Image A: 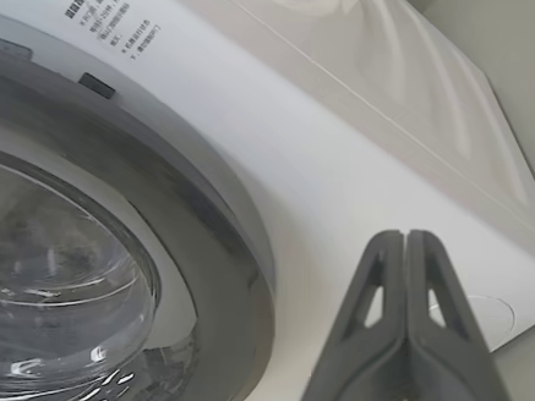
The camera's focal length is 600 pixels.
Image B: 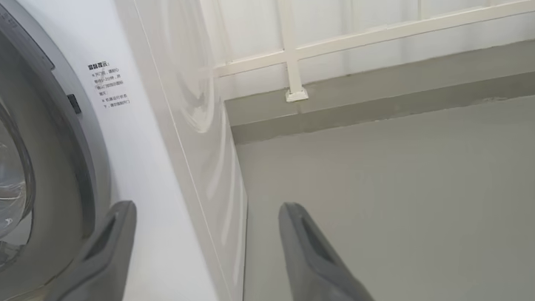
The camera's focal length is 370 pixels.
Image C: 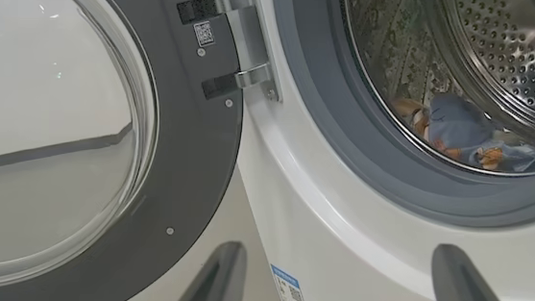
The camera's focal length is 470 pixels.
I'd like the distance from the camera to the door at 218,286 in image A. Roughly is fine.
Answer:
roughly 478 millimeters
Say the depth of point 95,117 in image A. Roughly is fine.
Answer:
roughly 386 millimeters
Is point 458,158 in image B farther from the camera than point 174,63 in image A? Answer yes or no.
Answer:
yes
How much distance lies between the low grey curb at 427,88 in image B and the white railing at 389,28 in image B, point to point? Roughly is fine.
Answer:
roughly 226 millimeters
